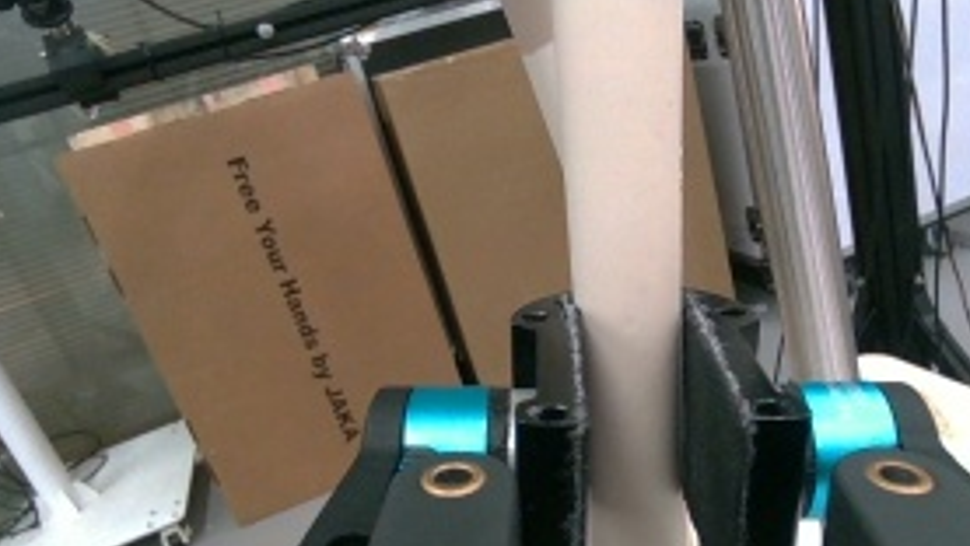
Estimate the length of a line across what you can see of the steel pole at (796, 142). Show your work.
Actual size ≈ 1.9 cm
Edges: (748, 151), (824, 138)
Size in pixels = sqrt((824 - 748)^2 + (151 - 138)^2) = 77 px
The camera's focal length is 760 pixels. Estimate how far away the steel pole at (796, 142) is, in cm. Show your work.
Depth = focal length * actual size / size in pixels = 760 * 1.9 / 77 = 18.8 cm
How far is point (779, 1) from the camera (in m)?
0.182
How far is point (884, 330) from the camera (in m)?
1.353
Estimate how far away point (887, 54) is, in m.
1.168
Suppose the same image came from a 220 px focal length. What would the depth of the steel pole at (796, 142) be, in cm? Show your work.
Depth = focal length * actual size / size in pixels = 220 * 1.9 / 77 = 5.4 cm
